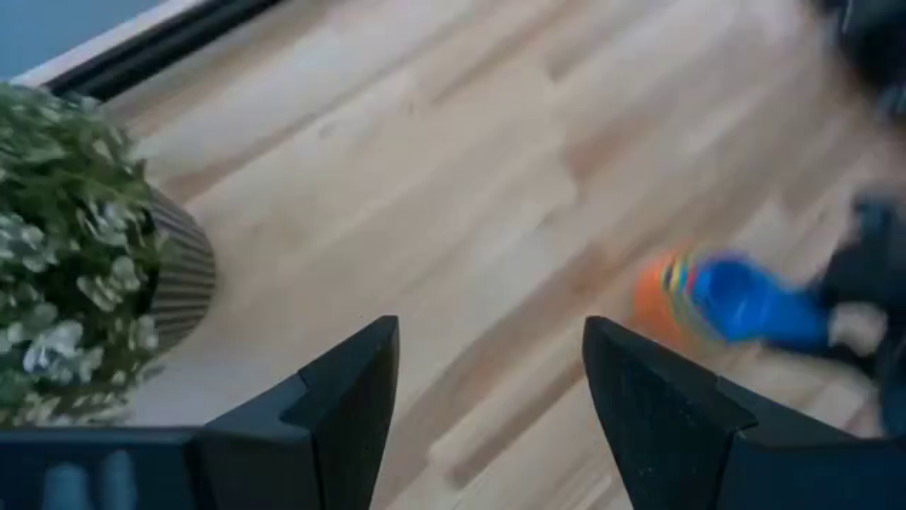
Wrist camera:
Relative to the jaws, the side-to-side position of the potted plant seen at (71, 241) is 6 in to the left.
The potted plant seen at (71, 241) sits 7 in from the camera.
